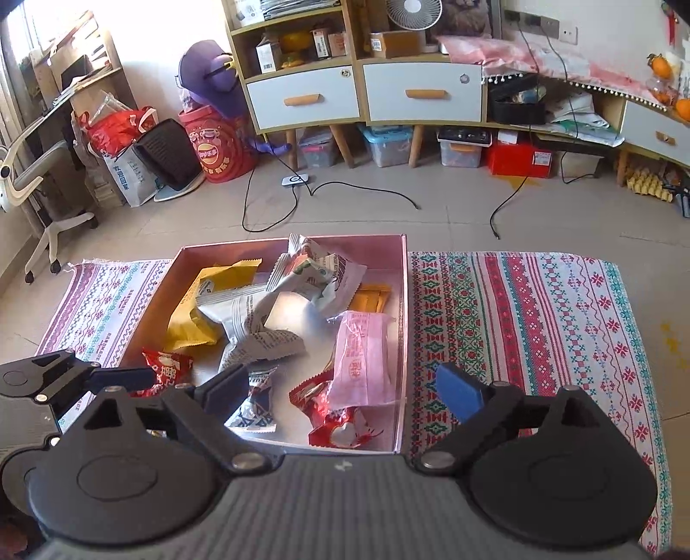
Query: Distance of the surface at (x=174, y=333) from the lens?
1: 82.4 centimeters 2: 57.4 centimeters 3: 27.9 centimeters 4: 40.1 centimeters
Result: 3
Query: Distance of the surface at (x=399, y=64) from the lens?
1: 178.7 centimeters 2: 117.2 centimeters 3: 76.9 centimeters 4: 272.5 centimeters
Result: 3
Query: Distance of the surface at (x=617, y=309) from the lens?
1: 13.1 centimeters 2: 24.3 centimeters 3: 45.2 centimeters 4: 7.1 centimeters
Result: 2
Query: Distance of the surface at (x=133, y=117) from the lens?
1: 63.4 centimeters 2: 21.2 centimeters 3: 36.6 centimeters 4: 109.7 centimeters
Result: 4
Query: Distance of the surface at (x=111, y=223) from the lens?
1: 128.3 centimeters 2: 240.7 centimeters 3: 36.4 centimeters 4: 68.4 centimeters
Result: 1
